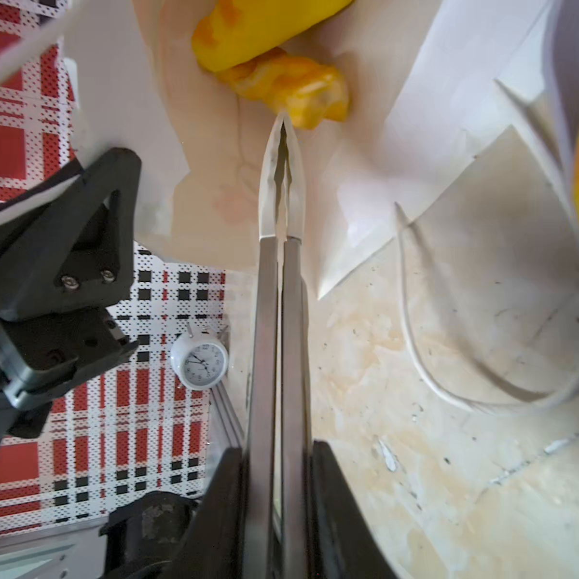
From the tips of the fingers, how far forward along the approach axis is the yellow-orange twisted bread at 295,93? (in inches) 6.6 in
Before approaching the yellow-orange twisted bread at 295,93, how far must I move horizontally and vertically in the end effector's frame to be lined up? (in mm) right by 18 mm, up by 96 mm
